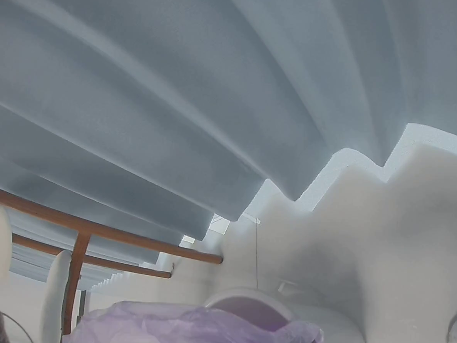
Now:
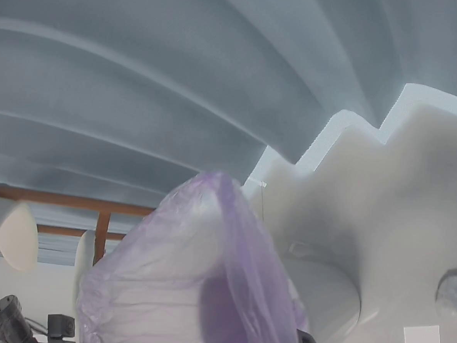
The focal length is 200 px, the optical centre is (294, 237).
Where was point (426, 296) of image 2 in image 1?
[436, 339]
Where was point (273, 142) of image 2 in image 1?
[275, 175]
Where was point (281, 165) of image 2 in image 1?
[279, 201]
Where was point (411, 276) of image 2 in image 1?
[420, 319]
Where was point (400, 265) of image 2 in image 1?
[408, 308]
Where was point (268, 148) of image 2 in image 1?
[268, 182]
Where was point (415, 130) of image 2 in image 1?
[417, 170]
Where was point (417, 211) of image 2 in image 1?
[424, 251]
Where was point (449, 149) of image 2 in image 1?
[452, 188]
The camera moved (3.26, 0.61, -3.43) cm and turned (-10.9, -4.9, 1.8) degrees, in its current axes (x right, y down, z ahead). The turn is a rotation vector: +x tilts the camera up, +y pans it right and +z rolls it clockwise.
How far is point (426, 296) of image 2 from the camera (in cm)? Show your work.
Same point in image 1: (436, 339)
Lens distortion: too large to triangulate
Estimated depth ≈ 31.6 cm
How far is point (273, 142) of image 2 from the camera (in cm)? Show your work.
Same point in image 1: (275, 175)
Lens distortion: too large to triangulate
Estimated depth ≈ 39.7 cm
